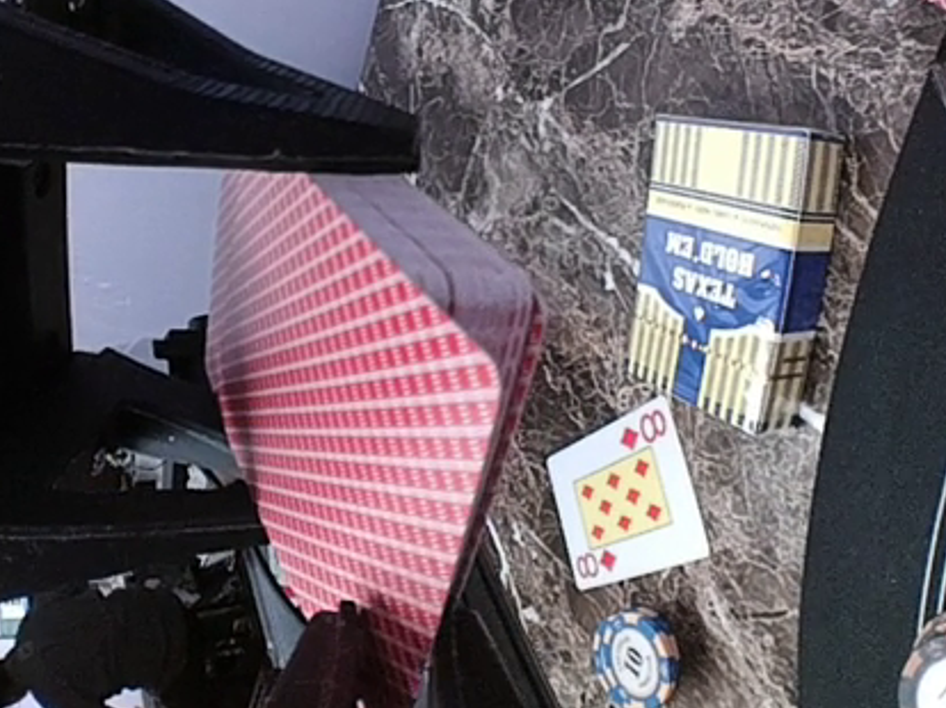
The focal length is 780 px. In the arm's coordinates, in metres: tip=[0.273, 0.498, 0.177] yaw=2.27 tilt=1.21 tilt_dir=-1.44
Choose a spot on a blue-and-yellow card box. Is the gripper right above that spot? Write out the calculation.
Blue-and-yellow card box: pixel (741, 195)
Going straight down, the gripper lands at: (395, 640)
Offset right in the image ≈ -0.065 m (as if seen from straight overhead; perspective puts the point's pixel right of the landing spot)
Offset up in the image ≈ 0.076 m
Image right, in the arm's axes = (cos(yaw), sin(yaw)) = (cos(2.27), sin(2.27)) = (-0.644, 0.765)
Image up, in the arm's axes = (-sin(yaw), cos(yaw)) = (-0.765, -0.644)
Move = offset right × image right + offset up × image up = -0.065 × (-0.644, 0.765) + 0.076 × (-0.765, -0.644) = (-0.016, -0.099) m
Target = tip + move = (0.273, 0.498) + (-0.016, -0.099) = (0.257, 0.399) m
Length of the move = √((-0.016)² + (-0.099)²) = 0.100 m
Lined up (within 0.02 m)? 0.100 ≥ 0.02, so no
